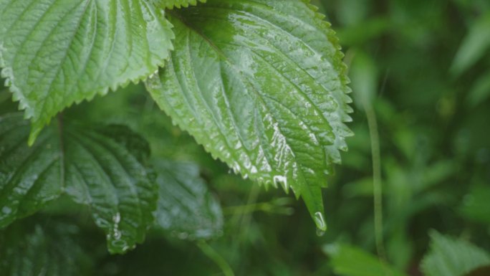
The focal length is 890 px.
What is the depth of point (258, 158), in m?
0.373
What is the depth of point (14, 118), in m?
0.423
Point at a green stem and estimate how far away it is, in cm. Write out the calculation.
Pixel: (376, 178)
Edges: (370, 104), (382, 259)
Apparent size = sqrt((382 - 370)^2 + (259 - 104)^2) = 155 px
Physical size: about 11.0 cm
Depth = focal length * physical size / apparent size = 890 * 11.0 / 155 = 63.2 cm
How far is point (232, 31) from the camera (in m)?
0.389
